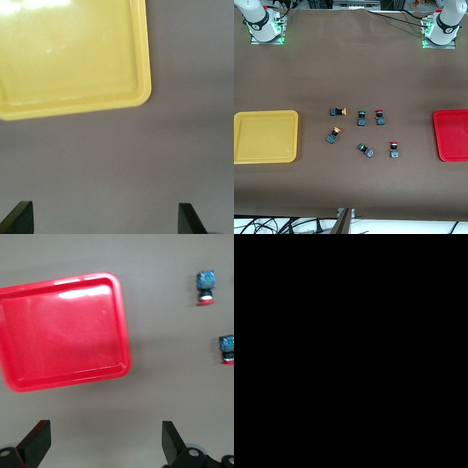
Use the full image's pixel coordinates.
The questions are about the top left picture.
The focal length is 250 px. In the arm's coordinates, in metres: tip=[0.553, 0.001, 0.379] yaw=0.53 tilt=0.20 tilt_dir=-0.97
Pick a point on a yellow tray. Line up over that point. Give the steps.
Yellow tray: at (56, 46)
Spot straight below the gripper: (114, 89)
Gap right in the picture ≈ -0.115 m
Gap up in the picture ≈ 0.089 m
Picture right, in the arm's axes = (cos(yaw), sin(yaw)) = (cos(0.53), sin(0.53)) = (0.863, 0.506)
Picture up, in the arm's axes = (-sin(yaw), cos(yaw)) = (-0.506, 0.863)
Move = gap right · picture right + gap up · picture up = -0.115 · (0.863, 0.506) + 0.089 · (-0.506, 0.863) = (-0.144, 0.019) m
Target = tip + move = (0.553, 0.001) + (-0.144, 0.019) = (0.409, 0.020) m
Distance to move = √((-0.144)² + 0.019²) = 0.145 m
Lined up before the move (within 0.02 m)? 0.145 ≥ 0.02, so no
